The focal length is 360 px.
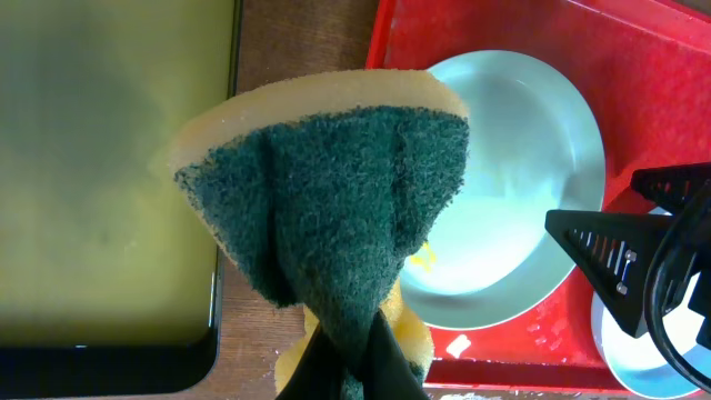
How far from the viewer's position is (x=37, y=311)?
0.676 ft

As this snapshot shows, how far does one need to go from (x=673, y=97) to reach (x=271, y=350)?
1.184ft

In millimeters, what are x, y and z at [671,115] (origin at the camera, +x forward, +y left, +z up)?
(284, -250, 68)

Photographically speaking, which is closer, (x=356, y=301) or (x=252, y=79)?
(x=356, y=301)

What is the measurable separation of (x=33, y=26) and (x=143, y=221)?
0.112 m

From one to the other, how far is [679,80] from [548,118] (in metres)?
0.122

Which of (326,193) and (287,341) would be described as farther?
(287,341)

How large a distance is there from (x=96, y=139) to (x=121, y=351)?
0.417 feet

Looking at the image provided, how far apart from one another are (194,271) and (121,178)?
68mm

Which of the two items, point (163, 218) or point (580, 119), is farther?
point (580, 119)

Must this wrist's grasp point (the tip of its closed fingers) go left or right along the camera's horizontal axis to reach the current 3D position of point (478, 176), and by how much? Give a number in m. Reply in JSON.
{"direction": "right", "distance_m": 0.087}

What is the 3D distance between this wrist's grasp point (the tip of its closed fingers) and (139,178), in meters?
0.172

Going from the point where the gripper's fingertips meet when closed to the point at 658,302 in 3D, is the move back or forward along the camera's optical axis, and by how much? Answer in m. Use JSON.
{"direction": "forward", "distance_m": 0.074}

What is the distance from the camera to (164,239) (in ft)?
0.705

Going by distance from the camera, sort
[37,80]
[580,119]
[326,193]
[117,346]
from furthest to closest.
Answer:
1. [580,119]
2. [117,346]
3. [37,80]
4. [326,193]

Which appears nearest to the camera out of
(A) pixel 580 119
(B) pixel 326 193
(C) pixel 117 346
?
(B) pixel 326 193

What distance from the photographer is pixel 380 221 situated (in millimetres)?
72

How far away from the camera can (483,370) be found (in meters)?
0.286

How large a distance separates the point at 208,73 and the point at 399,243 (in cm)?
17.7

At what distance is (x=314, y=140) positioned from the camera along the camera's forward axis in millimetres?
63

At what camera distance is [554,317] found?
29.8 centimetres

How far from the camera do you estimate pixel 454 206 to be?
0.839 feet

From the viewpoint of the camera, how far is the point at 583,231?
0.702 ft

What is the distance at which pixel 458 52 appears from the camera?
23.6 centimetres

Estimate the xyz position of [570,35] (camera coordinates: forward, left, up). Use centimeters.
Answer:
(25.0, -15.0, 11.6)

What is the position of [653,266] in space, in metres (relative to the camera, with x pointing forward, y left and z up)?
(0.165, -0.137, -0.030)

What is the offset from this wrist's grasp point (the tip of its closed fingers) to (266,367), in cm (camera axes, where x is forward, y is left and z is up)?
(15.5, 6.2, -8.3)
